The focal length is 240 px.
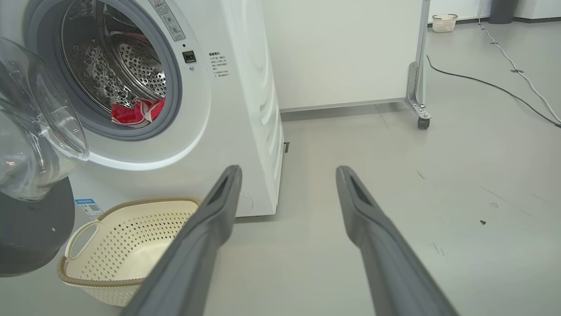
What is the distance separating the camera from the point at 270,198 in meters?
0.585

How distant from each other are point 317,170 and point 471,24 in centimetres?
219.5

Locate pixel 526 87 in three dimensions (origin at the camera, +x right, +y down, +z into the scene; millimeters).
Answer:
(1034, -296, 983)

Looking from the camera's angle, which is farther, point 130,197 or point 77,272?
point 130,197

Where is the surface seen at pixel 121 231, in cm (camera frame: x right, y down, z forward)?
(-38.0, 17.5, 57.7)

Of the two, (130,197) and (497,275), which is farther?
(130,197)

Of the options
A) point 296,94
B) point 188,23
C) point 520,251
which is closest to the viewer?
point 188,23

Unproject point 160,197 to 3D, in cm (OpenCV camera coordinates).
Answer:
(-29.3, 9.7, 59.2)

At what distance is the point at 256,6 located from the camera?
0.588 m

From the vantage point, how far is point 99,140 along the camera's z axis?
0.526 m

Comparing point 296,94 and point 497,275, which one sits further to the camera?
point 296,94

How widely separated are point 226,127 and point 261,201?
207 mm

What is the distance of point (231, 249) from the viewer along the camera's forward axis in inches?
22.51

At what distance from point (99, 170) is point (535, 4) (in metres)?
2.915

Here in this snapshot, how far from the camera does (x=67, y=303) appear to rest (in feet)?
1.691

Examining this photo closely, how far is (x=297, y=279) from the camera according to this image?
19.27 inches

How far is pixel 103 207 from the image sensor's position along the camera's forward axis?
0.630 m

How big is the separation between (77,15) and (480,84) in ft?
4.785

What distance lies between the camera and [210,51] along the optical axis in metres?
0.393

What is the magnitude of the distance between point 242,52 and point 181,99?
5.78 inches

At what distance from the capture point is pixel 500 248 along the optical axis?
47.3 centimetres

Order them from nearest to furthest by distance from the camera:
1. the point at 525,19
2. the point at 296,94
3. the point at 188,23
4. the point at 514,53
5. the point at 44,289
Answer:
1. the point at 188,23
2. the point at 44,289
3. the point at 296,94
4. the point at 514,53
5. the point at 525,19

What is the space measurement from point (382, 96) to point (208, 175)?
75.9cm
